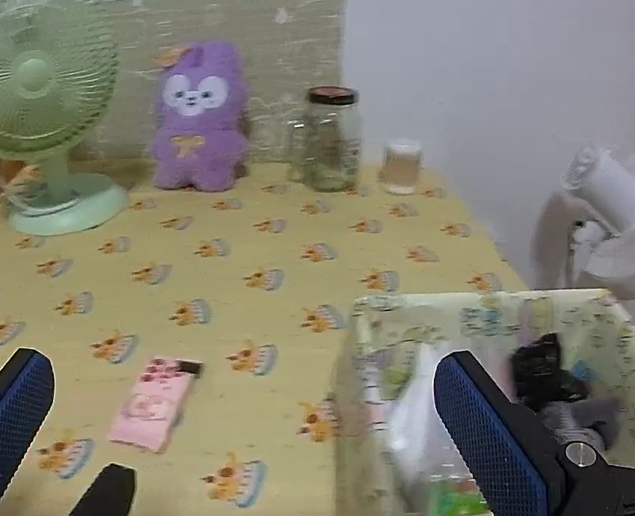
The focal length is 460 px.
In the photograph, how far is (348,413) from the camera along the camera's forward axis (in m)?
0.244

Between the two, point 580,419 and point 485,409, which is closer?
point 485,409

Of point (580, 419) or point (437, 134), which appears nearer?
point (580, 419)

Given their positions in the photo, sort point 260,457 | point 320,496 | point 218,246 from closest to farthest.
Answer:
1. point 320,496
2. point 260,457
3. point 218,246

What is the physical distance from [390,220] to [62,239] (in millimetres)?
413

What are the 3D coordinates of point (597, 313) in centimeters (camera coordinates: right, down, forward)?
(20.7, 4.4, 29.2)

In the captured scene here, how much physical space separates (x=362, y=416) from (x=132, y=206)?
19.53 inches

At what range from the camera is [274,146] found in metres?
0.741

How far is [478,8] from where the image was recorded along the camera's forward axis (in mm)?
652

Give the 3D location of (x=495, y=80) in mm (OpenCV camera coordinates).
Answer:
(319, -297, 719)

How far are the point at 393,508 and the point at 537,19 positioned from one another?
31.59 inches

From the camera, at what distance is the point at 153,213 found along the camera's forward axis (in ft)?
1.887

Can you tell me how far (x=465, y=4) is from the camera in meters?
0.647

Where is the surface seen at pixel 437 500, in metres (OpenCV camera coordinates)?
(0.060, 0.114, 0.192)

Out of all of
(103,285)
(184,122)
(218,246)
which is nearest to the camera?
(103,285)

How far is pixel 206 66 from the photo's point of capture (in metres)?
0.611

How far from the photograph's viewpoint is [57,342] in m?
0.352

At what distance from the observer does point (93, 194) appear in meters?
0.569

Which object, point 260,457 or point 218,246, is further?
point 218,246

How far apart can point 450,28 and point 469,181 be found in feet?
0.905

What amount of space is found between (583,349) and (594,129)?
0.678 m

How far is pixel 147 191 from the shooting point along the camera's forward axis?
635 mm

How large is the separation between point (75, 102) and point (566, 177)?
0.756 meters
